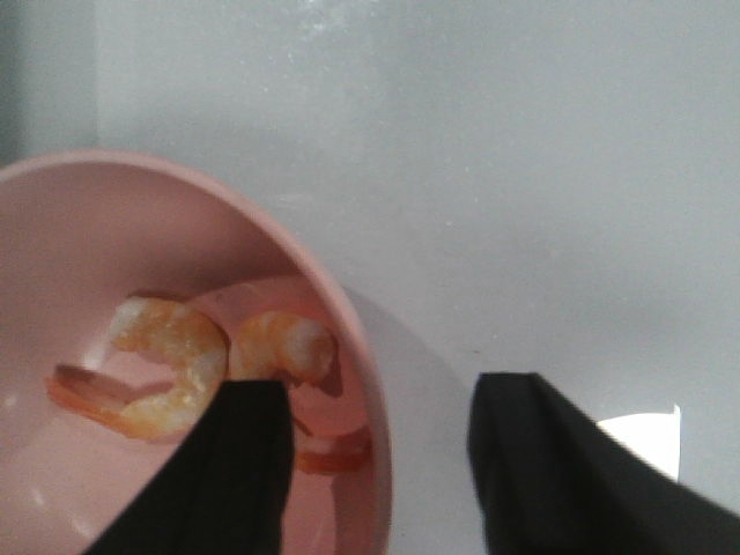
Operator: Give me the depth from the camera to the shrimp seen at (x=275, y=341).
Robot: 6.3 inches
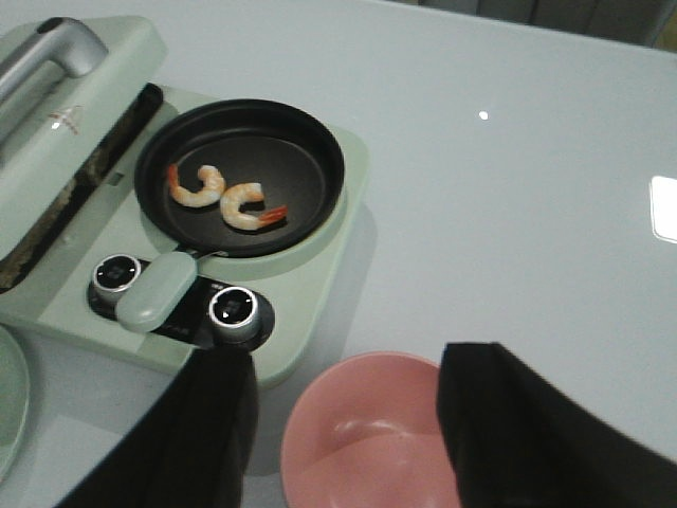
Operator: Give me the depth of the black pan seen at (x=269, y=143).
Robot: 18.4 inches
